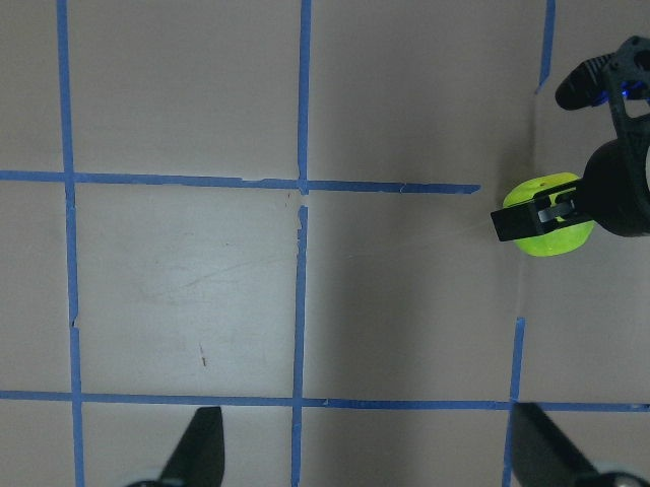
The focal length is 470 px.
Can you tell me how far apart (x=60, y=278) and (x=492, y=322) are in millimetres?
462

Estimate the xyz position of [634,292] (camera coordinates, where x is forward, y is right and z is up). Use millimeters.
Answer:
(509, 332, -51)

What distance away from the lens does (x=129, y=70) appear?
0.47 meters

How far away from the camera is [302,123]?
1.567 feet

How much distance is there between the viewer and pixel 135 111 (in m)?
0.47

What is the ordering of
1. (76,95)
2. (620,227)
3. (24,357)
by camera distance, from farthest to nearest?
(24,357), (76,95), (620,227)

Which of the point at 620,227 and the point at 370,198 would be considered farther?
the point at 370,198

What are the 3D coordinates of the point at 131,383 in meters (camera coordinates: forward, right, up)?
(0.512, -0.214, -0.150)

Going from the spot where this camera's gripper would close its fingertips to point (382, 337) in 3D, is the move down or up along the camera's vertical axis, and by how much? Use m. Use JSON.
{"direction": "down", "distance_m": 0.042}

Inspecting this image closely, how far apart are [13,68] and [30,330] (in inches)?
10.60

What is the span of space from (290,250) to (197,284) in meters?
0.11

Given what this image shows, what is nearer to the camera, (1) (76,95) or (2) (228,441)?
(1) (76,95)

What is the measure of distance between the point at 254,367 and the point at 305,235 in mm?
155

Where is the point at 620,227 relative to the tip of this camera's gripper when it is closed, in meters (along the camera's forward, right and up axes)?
(0.176, 0.197, 0.070)

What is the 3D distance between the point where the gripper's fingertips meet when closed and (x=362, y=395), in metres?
0.38

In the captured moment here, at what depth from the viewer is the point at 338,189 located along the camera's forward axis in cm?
48.8

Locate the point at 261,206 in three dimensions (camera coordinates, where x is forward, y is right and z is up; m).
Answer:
(0.489, -0.069, 0.041)

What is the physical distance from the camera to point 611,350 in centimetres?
51.7

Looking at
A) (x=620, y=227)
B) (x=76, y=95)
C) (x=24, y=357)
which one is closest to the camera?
(x=620, y=227)

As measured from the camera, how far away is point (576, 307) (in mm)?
510

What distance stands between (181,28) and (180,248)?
0.22 meters

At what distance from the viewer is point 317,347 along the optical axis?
51.1 cm

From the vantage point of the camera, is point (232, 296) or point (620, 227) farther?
point (232, 296)

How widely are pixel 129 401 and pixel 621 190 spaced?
0.51 metres

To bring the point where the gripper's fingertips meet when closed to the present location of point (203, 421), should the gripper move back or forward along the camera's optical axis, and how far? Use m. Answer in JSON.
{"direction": "back", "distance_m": 0.027}

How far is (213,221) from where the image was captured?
49.0 centimetres

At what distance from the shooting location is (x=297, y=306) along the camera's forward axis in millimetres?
504
